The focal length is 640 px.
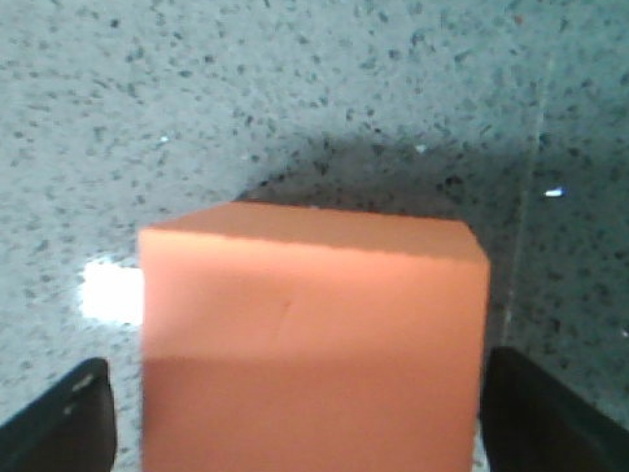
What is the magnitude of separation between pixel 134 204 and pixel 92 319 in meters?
0.035

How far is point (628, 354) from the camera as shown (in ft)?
0.524

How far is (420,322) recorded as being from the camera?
0.104m

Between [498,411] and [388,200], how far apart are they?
67mm

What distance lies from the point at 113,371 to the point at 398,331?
4.14 inches

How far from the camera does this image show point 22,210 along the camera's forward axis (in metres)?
0.176

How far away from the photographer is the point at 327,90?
160 millimetres

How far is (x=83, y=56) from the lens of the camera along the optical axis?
167mm

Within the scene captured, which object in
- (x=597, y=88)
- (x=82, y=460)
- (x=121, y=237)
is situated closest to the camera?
(x=82, y=460)

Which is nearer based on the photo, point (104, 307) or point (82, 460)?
point (82, 460)

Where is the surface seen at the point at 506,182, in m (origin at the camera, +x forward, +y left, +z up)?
(0.157, -0.047, 0.013)

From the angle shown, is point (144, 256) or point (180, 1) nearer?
point (144, 256)

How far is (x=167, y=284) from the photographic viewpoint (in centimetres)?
11.0

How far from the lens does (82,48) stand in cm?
16.7

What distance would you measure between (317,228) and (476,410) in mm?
45

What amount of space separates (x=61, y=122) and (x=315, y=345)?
0.105 m

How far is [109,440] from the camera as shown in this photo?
110 millimetres

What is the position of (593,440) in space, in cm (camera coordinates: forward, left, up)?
(8.5, -3.6, -2.6)

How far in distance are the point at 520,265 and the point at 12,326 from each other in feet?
0.460

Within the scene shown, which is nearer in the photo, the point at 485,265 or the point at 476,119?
the point at 485,265

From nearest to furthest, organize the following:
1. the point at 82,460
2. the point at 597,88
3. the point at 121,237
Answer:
the point at 82,460 → the point at 597,88 → the point at 121,237

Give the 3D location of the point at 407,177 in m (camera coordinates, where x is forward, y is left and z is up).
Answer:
(0.160, -0.023, 0.015)

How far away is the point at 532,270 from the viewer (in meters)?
0.160
